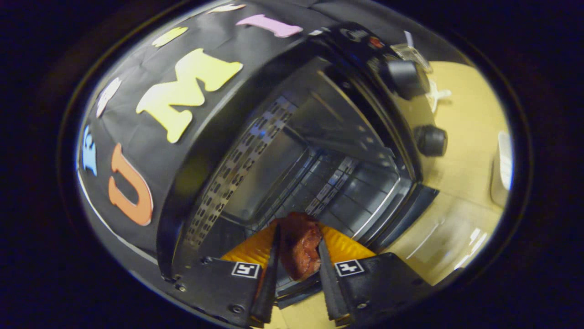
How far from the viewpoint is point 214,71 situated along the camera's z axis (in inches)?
13.01

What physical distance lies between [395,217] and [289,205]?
0.498ft

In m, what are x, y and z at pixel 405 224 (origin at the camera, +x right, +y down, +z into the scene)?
(0.103, 0.062, 0.098)

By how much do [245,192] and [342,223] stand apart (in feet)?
0.709

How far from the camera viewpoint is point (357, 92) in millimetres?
73

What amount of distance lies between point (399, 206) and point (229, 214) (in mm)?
307

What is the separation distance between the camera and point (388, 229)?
0.342 ft

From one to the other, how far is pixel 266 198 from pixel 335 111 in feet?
0.734

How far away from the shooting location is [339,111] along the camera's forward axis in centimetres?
10.6

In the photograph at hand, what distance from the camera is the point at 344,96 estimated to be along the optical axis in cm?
8.4

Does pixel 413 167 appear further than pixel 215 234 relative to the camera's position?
No

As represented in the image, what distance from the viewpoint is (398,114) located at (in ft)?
0.224

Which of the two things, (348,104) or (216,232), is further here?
(216,232)

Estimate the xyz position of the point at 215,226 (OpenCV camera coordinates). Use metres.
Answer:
(-0.150, 0.127, 0.222)

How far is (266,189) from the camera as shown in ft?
0.952

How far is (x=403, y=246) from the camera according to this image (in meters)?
0.099

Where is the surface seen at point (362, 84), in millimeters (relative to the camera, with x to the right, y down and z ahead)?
(38, -54, 65)

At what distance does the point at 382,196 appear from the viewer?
12.4 centimetres

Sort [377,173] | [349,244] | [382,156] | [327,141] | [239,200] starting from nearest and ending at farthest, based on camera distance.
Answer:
[349,244]
[382,156]
[377,173]
[327,141]
[239,200]

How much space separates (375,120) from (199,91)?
507 mm

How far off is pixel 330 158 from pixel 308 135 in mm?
52

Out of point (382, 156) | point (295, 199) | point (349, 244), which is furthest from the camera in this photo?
point (295, 199)

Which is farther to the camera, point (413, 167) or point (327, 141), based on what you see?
point (327, 141)
